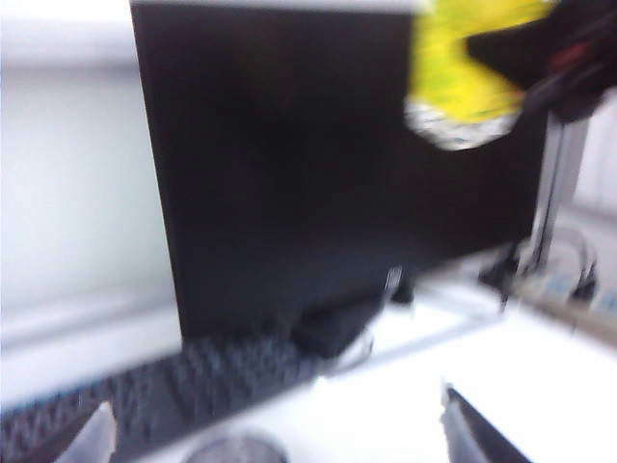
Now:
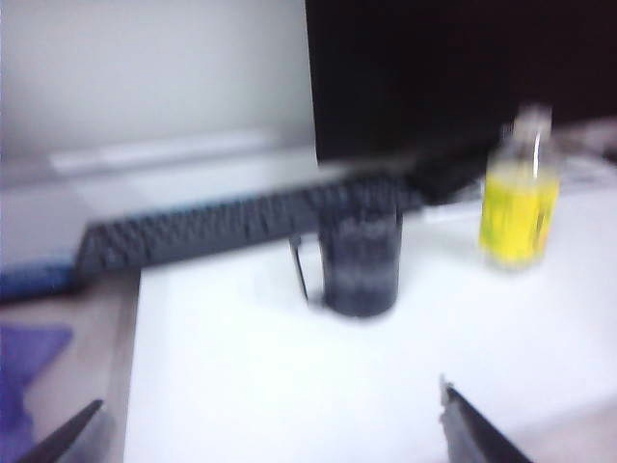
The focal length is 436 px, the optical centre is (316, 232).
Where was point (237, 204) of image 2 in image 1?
[74, 397]
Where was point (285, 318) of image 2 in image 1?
out of view
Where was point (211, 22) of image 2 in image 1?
[33, 175]
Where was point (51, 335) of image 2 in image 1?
out of view
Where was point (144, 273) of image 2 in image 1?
out of view
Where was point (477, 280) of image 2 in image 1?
out of view
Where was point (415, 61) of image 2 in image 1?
[291, 219]
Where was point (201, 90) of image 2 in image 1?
[21, 254]
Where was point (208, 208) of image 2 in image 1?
[32, 411]
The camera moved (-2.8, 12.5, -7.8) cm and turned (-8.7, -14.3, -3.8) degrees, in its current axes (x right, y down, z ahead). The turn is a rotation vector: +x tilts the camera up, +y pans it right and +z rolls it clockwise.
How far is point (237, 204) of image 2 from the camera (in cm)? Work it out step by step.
Match in image 1: (74, 397)
Lens distortion: small
With the camera's turn undone = (74, 397) rotated by (8.7, 14.3, 3.8) degrees = (201, 302)
Disparity in y = 302 − 204 = 98 px
Pixels from centre = 302 − 232 = 70 px
Depth = (focal length × move down − pixels from centre × move ahead) / disparity = (436 × 12.5 − 70 × (-7.8)) / 98 = (5450 − (-546)) / 98 = 5996 / 98 = 61.2 cm
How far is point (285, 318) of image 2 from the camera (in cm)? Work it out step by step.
Match in image 1: out of view, so can't triangulate
Depth ≈ 42.4 cm
